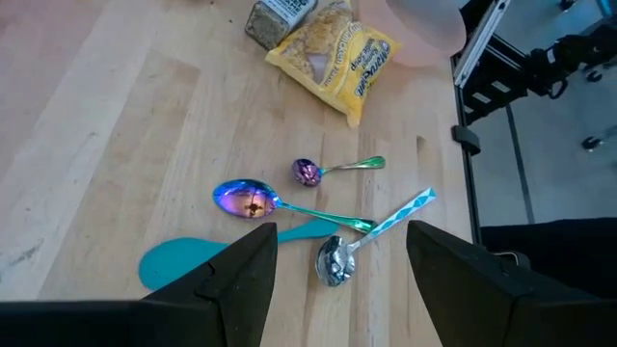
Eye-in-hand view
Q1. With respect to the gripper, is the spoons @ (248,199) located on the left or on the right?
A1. Left.

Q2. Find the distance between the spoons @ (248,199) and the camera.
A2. 0.268 metres.

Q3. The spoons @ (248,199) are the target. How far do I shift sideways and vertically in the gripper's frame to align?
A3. Left: 0.064 metres, down: 0.054 metres.

